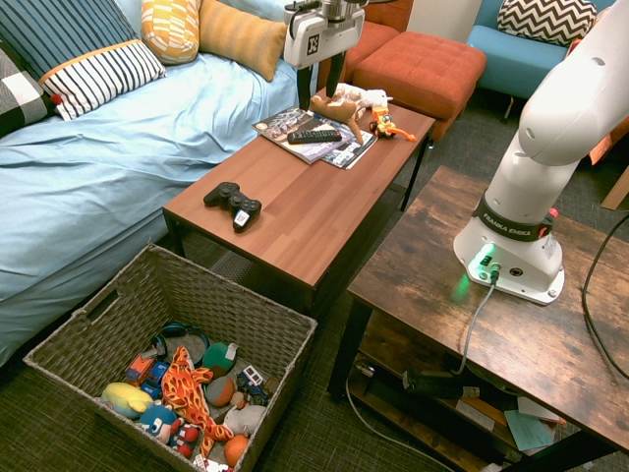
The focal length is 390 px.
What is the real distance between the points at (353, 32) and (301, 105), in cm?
16.7
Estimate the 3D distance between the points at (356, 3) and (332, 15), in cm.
11.4
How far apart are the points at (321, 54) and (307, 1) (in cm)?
8.5
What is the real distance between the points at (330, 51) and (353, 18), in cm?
8.0
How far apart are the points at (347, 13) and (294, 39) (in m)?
0.10
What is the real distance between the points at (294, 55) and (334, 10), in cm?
9.7
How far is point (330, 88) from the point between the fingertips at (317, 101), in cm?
4.3
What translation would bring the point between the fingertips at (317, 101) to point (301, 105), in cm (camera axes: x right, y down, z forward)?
-3.3, 1.9, -3.1
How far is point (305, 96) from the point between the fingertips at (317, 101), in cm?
6.1
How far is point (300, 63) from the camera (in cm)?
65.4
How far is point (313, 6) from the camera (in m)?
0.63
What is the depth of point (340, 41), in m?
0.72
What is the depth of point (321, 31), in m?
0.66
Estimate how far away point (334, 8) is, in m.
0.63
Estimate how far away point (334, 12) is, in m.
0.64
